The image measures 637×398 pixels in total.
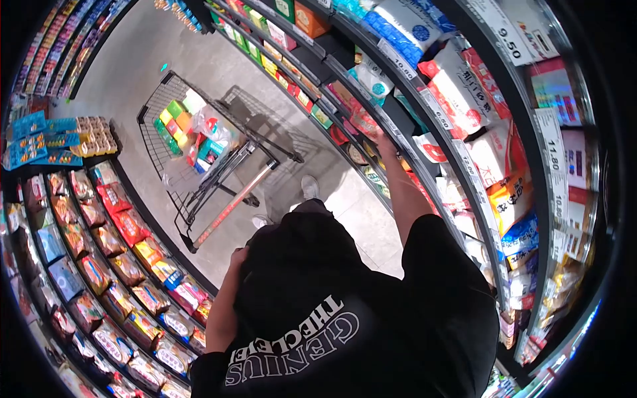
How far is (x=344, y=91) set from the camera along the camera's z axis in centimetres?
73.3

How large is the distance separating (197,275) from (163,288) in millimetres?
356

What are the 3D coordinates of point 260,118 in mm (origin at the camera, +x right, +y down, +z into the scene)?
(-344, -498, 1394)

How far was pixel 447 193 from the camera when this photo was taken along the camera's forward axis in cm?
53.6

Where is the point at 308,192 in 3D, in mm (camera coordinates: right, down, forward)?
(2, 34, 1361)

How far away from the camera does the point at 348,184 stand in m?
1.51

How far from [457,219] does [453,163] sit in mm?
364

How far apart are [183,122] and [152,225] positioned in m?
1.13

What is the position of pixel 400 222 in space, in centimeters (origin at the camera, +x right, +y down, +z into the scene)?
(22.8, 8.8, 46.6)

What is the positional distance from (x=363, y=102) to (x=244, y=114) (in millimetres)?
1070

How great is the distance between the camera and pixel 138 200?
4.518ft

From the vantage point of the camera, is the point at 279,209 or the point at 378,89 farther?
the point at 279,209

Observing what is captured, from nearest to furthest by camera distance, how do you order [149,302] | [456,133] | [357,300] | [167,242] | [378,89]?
[357,300] → [456,133] → [378,89] → [149,302] → [167,242]

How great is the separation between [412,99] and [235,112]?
128.0cm

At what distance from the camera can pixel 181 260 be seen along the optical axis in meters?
1.44

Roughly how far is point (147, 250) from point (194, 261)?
0.44 meters

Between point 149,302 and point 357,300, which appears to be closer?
point 357,300

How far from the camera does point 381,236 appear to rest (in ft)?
4.92

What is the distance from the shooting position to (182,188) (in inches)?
31.28

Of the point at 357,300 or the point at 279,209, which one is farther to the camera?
the point at 279,209

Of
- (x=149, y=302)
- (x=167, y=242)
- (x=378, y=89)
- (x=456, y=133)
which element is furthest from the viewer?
(x=167, y=242)

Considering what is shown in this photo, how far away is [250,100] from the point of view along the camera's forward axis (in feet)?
4.51

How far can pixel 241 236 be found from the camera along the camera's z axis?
4.791 feet
